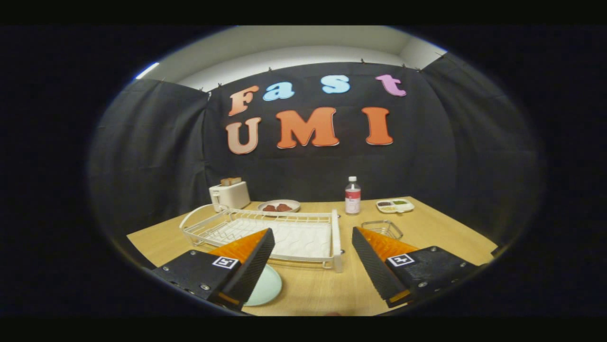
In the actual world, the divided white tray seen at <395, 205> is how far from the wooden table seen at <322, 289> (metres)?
0.53
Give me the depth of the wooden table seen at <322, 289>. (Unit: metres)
0.20
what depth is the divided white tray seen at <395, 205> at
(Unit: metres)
0.59
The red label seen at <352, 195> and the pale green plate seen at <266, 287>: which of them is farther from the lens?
red label
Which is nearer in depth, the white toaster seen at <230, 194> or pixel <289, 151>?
white toaster seen at <230, 194>
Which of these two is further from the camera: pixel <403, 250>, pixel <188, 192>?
pixel <188, 192>
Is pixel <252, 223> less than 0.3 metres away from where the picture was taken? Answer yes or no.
No.
